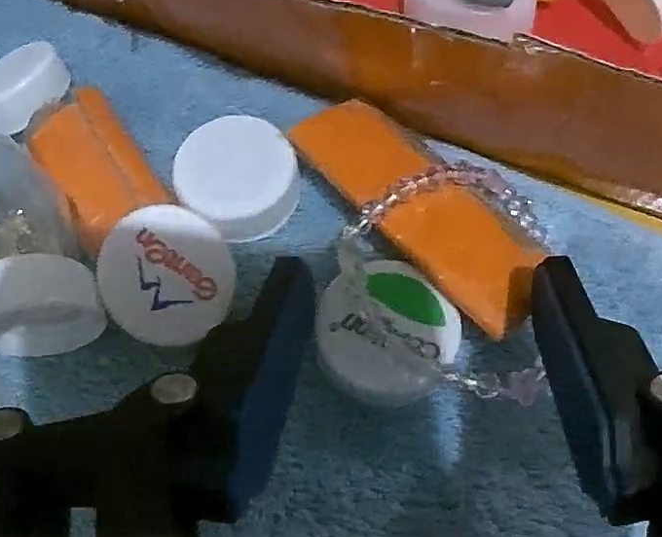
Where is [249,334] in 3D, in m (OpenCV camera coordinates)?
(-0.013, 0.011, 0.095)

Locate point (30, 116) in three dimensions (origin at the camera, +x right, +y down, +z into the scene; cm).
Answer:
(-8.6, -3.7, 15.1)

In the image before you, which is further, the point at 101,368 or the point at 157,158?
the point at 157,158

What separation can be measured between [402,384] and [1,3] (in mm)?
187

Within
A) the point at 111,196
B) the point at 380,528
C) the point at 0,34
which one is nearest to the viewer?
the point at 380,528

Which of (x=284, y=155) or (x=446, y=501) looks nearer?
(x=446, y=501)

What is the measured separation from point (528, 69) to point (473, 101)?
0.021 metres

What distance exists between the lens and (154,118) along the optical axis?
6.27 inches

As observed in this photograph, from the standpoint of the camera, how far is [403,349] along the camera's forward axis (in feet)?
0.404

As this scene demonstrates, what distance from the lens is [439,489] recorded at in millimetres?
122

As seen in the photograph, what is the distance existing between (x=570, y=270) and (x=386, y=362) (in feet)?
0.136

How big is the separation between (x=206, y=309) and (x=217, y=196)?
0.091 feet

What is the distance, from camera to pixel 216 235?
131mm

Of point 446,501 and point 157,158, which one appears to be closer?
point 446,501

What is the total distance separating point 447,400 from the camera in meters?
0.130

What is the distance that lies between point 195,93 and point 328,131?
0.044m

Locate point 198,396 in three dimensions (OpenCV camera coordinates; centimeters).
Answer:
(-1.9, 1.8, 8.1)

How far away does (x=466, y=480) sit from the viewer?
0.122 meters

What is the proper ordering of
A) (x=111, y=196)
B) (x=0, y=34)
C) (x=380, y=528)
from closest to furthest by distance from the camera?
1. (x=380, y=528)
2. (x=111, y=196)
3. (x=0, y=34)

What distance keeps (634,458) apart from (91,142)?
0.139 metres

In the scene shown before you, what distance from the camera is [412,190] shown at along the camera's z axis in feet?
0.441

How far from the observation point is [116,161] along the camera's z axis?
0.145m

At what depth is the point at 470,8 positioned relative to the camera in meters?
0.147
